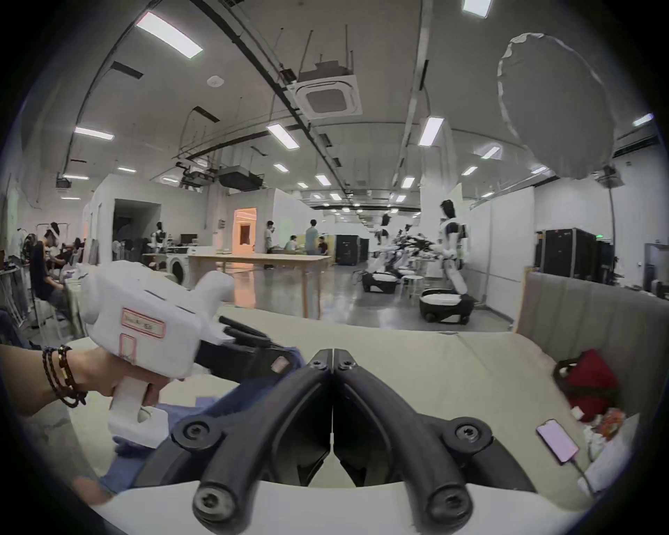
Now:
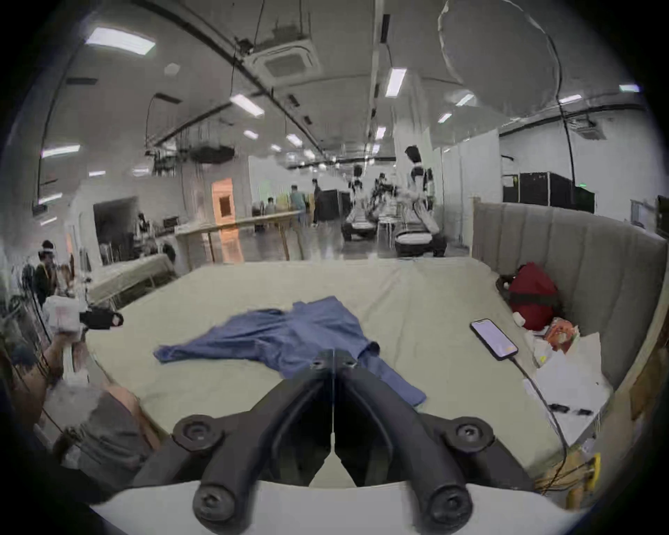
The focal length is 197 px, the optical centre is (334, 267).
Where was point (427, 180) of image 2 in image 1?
[461, 238]
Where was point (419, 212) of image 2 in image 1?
[448, 271]
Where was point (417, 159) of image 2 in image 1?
[452, 214]
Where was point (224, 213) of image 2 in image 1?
[242, 241]
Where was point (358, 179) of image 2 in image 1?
[384, 228]
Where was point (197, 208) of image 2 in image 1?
[216, 231]
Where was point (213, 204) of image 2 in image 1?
[233, 231]
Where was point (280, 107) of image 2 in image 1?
[314, 144]
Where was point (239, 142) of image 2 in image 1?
[269, 174]
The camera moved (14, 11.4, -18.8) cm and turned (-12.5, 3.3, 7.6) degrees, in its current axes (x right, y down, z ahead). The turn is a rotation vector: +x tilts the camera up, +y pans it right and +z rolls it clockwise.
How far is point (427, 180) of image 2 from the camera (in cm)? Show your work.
Same point in image 1: (461, 238)
Lens distortion: too large to triangulate
Depth ≈ 217.7 cm
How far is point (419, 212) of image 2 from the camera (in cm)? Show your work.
Same point in image 1: (448, 271)
Lens distortion: too large to triangulate
Depth ≈ 240.8 cm
